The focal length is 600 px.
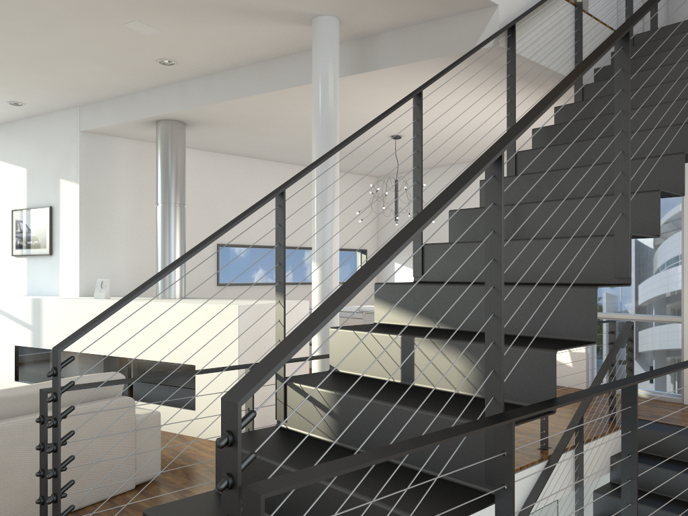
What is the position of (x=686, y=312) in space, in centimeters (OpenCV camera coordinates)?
(271, 31, 470)

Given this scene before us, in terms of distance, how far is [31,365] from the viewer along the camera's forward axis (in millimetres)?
4714

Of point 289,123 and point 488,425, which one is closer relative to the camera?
point 488,425

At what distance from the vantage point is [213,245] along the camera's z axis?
18.7 ft

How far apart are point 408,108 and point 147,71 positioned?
5.91ft

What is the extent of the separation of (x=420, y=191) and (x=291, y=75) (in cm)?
161

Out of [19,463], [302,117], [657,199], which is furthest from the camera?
[302,117]

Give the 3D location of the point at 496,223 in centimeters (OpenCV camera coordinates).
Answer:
(37, -12, 143)

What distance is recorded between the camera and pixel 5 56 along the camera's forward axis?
3747mm

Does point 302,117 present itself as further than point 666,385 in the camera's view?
No

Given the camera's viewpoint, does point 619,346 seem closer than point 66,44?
No

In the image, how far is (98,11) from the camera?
3105 millimetres

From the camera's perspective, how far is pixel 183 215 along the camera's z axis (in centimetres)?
457

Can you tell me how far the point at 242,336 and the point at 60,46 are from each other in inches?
81.4

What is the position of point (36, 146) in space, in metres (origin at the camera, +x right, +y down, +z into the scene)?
(-2.67, -1.11, 5.18)

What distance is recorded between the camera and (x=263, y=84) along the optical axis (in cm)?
385

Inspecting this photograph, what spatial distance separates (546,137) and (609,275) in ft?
4.75

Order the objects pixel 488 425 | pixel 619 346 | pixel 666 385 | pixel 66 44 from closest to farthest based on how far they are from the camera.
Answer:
pixel 488 425 < pixel 66 44 < pixel 619 346 < pixel 666 385

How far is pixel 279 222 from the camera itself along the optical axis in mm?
2080

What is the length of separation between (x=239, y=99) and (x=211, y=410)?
2.04 m

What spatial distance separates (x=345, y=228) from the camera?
6871 millimetres

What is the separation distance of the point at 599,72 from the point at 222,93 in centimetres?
244

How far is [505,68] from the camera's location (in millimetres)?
3375
